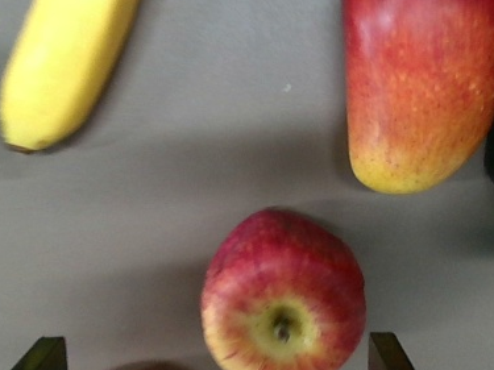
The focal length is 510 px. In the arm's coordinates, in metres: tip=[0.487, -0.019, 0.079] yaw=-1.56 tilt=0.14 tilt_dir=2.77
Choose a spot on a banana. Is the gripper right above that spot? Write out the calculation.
Banana: pixel (81, 16)
Spot straight below the gripper: (231, 293)
Gap right in the image ≈ -0.058 m
Gap up in the image ≈ 0.107 m
Image right, in the arm's axes = (cos(yaw), sin(yaw)) = (cos(-1.56), sin(-1.56)) = (0.011, -1.000)
Image up, in the arm's axes = (-sin(yaw), cos(yaw)) = (1.000, 0.011)
Move = gap right · image right + gap up · image up = -0.058 · (0.011, -1.000) + 0.107 · (1.000, 0.011) = (0.106, 0.059) m
New position = tip + move = (0.487, -0.019) + (0.106, 0.059) = (0.593, 0.040) m
Length of the move = √(0.106² + 0.059²) = 0.121 m
Lined up (within 0.02 m)? 0.121 ≥ 0.02, so no
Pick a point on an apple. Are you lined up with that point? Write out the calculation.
Apple: pixel (282, 291)
Spot straight below the gripper: (231, 293)
Gap right in the image ≈ 0.020 m
Gap up in the image ≈ 0.001 m
Image right, in the arm's axes = (cos(yaw), sin(yaw)) = (cos(-1.56), sin(-1.56)) = (0.011, -1.000)
Image up, in the arm's axes = (-sin(yaw), cos(yaw)) = (1.000, 0.011)
Move = gap right · image right + gap up · image up = 0.020 · (0.011, -1.000) + 0.001 · (1.000, 0.011) = (0.001, -0.020) m
New position = tip + move = (0.487, -0.019) + (0.001, -0.020) = (0.488, -0.039) m
Length of the move = √(0.001² + (-0.020)²) = 0.02002 m
Lined up (within 0.02 m)? 0.02002 ≥ 0.02, so no
